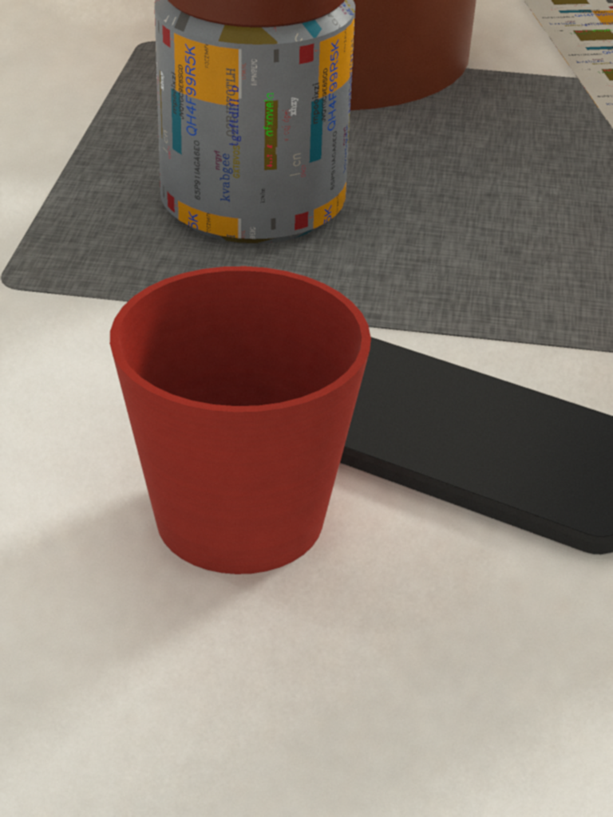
Q: What depth does the camera see the cup @ (239,457) at in inches? No need to be exact. Just the number.
A: 19
Q: Next, the distance between pixel (33,550) and the cup @ (239,457). (Unit: inches) No need to be exact. Just the number.
A: 4
Q: Hey, which is nearer the camera, pixel (174,507) or pixel (104,105)?
A: pixel (174,507)
Q: depth of pixel (182,266) relative to pixel (33,550), how much more
(Unit: inches) No need to be exact. Just the number.
A: 6
Q: Say the depth of pixel (159,313). (Unit: inches) No need to be exact. Just the number.
A: 21
